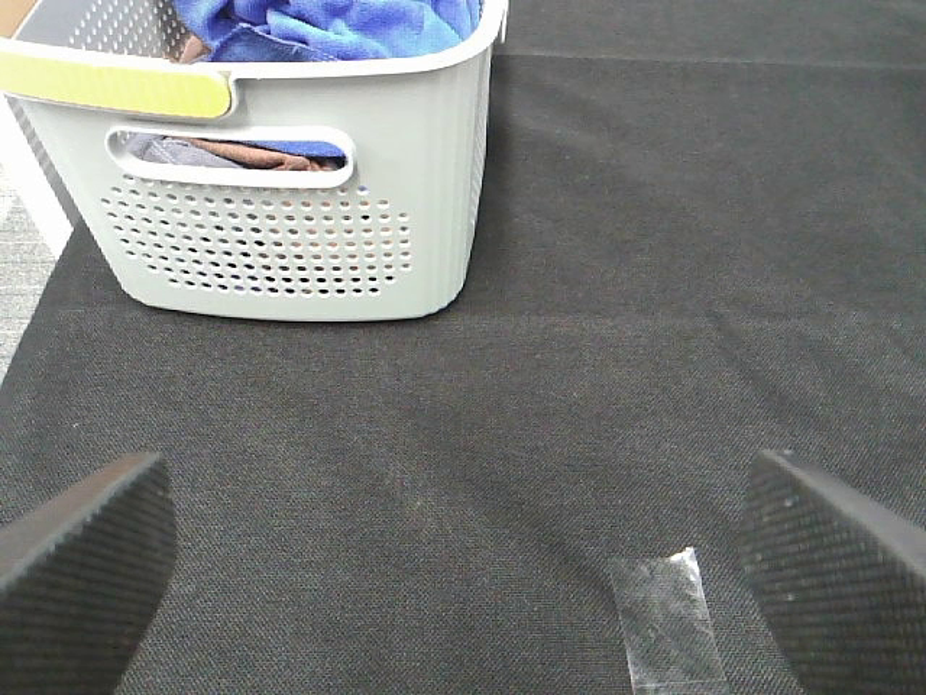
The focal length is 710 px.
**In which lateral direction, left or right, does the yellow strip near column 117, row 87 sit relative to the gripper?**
The yellow strip near column 117, row 87 is positioned to the gripper's left.

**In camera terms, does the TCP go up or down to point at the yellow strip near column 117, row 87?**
The gripper, to aim squarely at the yellow strip near column 117, row 87, must move in the image up.

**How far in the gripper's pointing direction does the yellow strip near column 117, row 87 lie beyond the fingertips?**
Along the tool axis, the yellow strip near column 117, row 87 sits beyond the tool tip by 23.6 cm.

